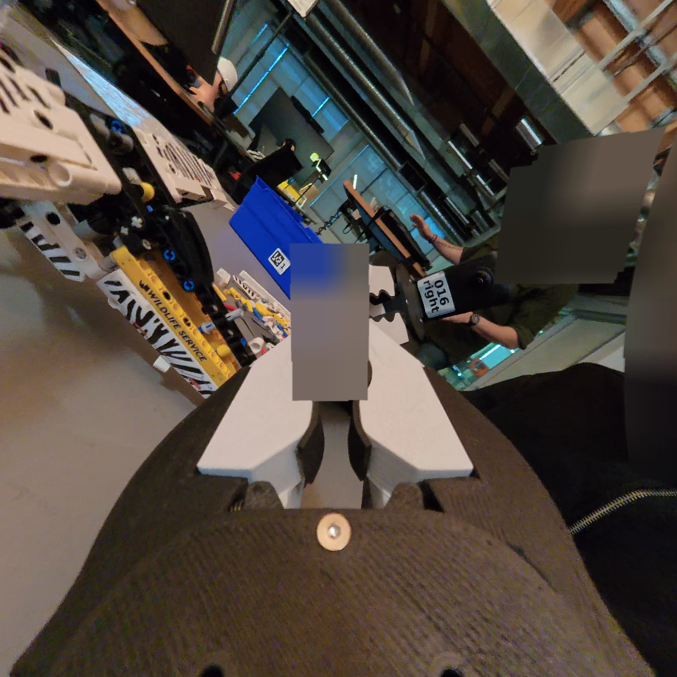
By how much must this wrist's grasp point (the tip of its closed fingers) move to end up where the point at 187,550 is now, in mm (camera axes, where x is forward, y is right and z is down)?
(-105, -25, 50)

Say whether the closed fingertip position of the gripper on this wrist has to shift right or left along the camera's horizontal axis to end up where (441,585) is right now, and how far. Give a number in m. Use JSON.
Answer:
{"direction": "right", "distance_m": 0.016}

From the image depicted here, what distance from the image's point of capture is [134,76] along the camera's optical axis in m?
1.819

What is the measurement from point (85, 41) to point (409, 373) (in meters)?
5.714

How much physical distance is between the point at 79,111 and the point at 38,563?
0.158 metres

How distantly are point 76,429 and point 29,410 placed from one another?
1.8 centimetres

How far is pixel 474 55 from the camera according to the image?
10.084 feet

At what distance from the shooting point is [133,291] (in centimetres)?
13.9

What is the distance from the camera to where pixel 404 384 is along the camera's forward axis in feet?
0.287

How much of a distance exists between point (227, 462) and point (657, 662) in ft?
1.129

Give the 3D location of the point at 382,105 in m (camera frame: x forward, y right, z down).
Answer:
(4.691, 0.725, -3.852)

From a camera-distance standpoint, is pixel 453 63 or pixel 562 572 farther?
pixel 453 63

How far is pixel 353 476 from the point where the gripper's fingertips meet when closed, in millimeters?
201

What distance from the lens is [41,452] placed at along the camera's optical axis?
0.114 metres

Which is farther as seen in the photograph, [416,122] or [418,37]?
[416,122]

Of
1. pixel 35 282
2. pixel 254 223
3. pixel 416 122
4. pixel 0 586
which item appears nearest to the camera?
pixel 0 586

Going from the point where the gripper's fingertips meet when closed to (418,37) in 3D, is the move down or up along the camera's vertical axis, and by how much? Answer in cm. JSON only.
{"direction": "up", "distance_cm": 372.4}

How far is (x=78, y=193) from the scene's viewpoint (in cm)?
10.2

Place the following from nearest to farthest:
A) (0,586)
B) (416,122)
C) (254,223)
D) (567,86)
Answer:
(0,586), (254,223), (567,86), (416,122)

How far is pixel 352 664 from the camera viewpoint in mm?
37

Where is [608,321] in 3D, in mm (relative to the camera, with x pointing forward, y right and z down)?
(3108, 2949, -183)

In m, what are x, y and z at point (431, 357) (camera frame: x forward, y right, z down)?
(1.386, 0.455, 0.094)

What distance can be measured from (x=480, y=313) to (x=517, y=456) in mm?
1479

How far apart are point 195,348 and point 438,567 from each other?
149 mm

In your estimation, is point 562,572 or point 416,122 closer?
point 562,572

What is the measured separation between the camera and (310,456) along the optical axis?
7.3 cm

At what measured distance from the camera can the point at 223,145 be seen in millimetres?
2107
